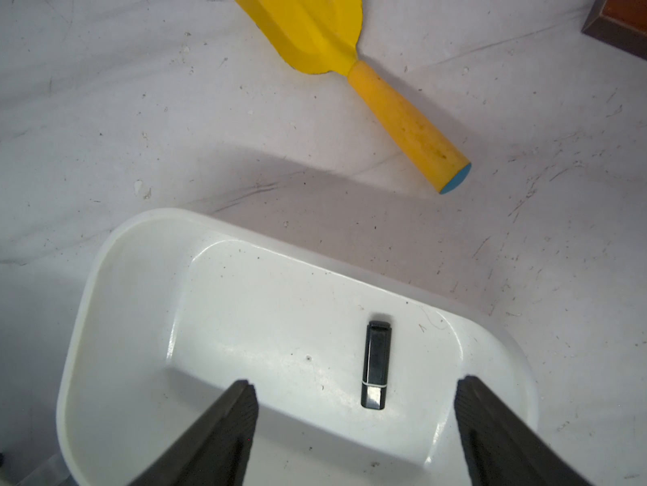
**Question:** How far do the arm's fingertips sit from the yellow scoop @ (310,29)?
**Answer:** about 216mm

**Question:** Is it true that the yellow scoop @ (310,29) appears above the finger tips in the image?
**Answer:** yes

